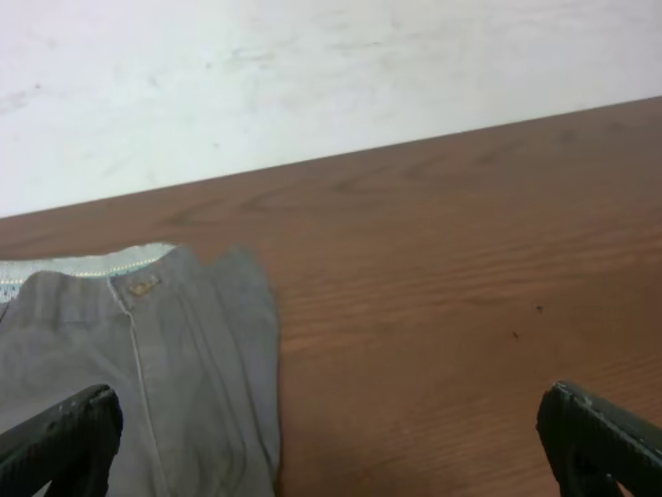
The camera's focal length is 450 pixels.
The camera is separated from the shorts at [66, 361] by 28.3 centimeters.
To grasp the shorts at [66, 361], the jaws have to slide left.
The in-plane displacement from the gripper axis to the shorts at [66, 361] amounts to 16.8 centimeters to the left and 11.7 centimeters down.
